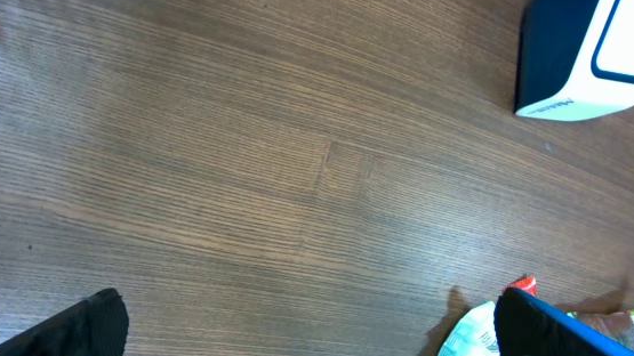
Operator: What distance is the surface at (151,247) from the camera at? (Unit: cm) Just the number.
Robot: 24.1
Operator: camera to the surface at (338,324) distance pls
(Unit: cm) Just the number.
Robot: 28.7
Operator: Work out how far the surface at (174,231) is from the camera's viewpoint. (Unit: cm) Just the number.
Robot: 24.5
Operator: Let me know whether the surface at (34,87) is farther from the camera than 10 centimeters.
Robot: yes
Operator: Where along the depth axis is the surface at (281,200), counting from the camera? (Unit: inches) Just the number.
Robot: 10.5
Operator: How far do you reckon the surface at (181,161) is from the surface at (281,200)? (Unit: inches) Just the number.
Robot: 2.9
